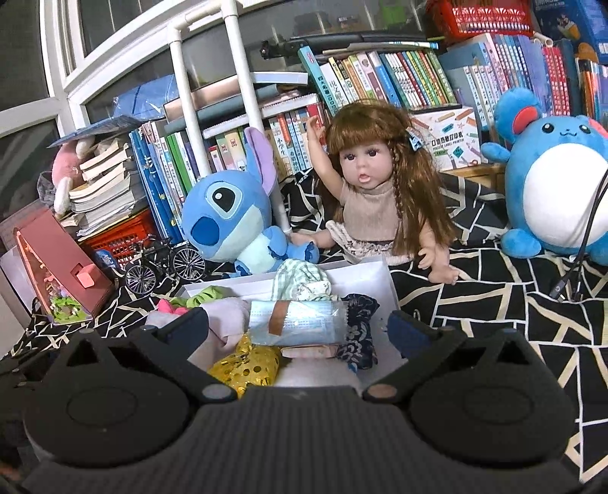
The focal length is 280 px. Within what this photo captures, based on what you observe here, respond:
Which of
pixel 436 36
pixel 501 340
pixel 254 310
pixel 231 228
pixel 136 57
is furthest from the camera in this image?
pixel 136 57

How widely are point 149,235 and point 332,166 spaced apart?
1.174ft

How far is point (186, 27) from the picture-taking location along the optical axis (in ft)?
1.143

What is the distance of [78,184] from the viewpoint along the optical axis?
1.588 ft

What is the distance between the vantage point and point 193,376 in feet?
0.201

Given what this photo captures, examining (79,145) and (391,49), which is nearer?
(391,49)

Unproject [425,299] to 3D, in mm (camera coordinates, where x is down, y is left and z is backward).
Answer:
(65, -141, -295)

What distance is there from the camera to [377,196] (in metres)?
0.339

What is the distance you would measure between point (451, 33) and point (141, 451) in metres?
0.599

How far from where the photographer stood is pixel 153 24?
47.0 cm

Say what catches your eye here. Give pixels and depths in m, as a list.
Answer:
- doll [369,198]: 0.348 m
- blue plush [228,220]: 0.356 m
- mask pack [300,323]: 0.231 m

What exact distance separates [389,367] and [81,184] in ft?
2.207

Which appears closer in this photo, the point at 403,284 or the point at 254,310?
the point at 254,310

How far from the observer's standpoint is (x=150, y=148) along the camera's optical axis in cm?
42.9

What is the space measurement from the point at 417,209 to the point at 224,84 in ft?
1.196

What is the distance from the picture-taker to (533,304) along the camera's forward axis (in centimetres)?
21.9

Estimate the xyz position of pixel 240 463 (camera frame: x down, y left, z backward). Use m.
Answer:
(0.036, 0.010, -0.035)

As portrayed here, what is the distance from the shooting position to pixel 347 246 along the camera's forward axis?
0.396 m
